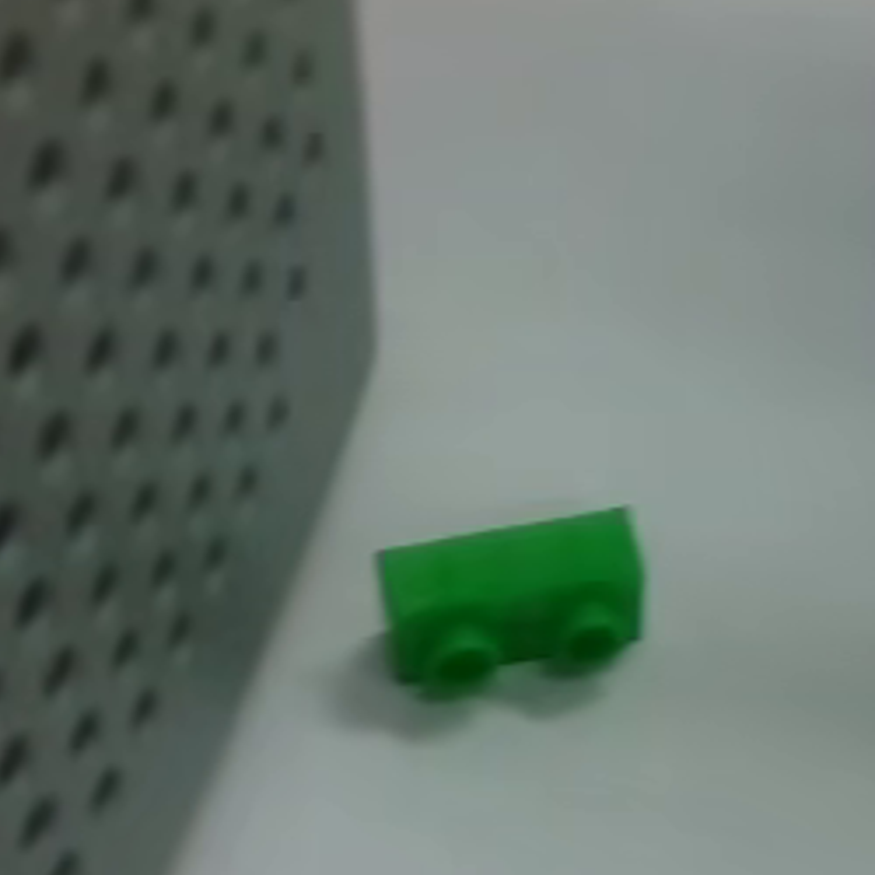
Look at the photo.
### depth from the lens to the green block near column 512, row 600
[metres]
About 0.252 m.

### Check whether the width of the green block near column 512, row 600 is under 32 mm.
Yes.

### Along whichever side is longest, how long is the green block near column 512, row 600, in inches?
About 1.2 in.

